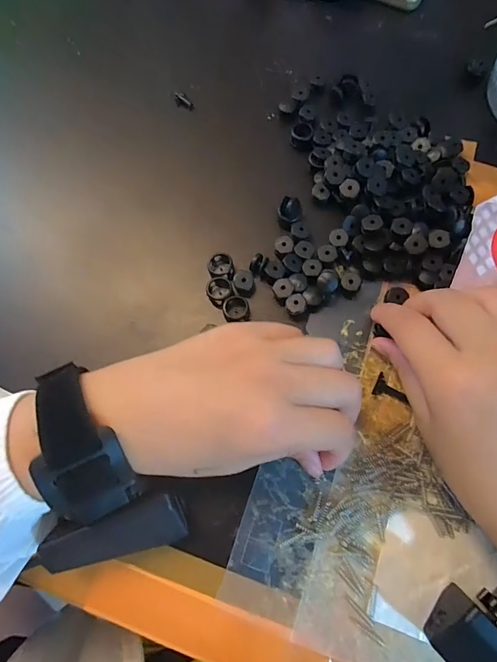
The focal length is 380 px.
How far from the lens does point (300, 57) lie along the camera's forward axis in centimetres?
31.3

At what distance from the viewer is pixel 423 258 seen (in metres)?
0.248

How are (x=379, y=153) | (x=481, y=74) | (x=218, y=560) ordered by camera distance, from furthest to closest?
(x=481, y=74) > (x=379, y=153) > (x=218, y=560)

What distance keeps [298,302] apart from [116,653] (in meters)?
0.300

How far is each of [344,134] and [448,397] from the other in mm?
208

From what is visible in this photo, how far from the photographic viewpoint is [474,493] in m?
0.173

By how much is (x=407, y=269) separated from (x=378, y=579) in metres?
0.184

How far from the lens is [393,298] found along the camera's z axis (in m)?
0.243

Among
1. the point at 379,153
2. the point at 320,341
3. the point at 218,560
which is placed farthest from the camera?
the point at 379,153

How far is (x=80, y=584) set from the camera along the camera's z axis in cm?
20.9

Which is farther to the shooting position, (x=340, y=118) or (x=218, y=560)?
(x=340, y=118)

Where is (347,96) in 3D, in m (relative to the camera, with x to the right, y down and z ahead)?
(0.076, -0.181, 0.291)

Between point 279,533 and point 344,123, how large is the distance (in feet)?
0.935

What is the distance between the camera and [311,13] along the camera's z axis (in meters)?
0.327

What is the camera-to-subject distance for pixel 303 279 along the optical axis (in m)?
0.249

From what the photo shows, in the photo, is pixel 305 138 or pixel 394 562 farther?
pixel 305 138

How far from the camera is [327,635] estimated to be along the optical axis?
0.199 m

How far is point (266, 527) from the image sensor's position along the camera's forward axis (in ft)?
0.712

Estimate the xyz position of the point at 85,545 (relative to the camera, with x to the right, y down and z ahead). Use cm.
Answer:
(-8.2, 10.8, 19.0)

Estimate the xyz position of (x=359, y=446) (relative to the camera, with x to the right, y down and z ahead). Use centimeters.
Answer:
(6.6, 6.9, 22.7)

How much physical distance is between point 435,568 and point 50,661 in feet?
0.872

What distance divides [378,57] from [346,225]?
0.538 feet
